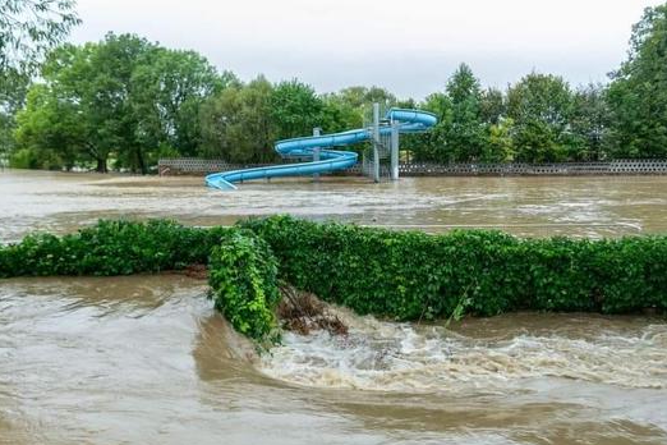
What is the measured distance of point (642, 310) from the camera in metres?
9.36

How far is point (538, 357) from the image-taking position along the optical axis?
310 inches

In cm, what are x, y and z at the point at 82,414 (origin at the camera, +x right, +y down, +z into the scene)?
(-203, 156, 539)

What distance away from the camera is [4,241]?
15.5 meters

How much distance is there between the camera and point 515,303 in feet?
31.2

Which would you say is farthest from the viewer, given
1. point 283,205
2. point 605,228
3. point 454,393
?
point 283,205

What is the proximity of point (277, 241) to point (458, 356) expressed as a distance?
316 centimetres

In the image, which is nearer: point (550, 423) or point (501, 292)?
point (550, 423)

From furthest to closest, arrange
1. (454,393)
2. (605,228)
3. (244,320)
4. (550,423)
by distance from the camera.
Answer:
1. (605,228)
2. (244,320)
3. (454,393)
4. (550,423)

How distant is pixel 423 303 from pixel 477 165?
122 ft

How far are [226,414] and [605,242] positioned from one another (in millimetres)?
6129

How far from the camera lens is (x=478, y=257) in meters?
9.33

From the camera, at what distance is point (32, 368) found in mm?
6574

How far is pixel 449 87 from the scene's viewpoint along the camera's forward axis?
4815 centimetres

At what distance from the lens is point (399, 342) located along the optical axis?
8738 millimetres

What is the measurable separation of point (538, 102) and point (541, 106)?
12.2 inches

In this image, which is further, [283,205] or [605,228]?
[283,205]

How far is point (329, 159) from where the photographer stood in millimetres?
41667

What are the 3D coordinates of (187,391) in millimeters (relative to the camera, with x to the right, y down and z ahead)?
(-1326, 1534, 6066)

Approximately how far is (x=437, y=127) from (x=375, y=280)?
1458 inches

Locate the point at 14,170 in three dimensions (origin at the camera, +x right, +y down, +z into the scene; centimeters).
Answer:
(-3117, -506, 6567)

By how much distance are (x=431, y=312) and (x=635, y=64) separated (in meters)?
40.3

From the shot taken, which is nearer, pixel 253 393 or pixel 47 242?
pixel 253 393
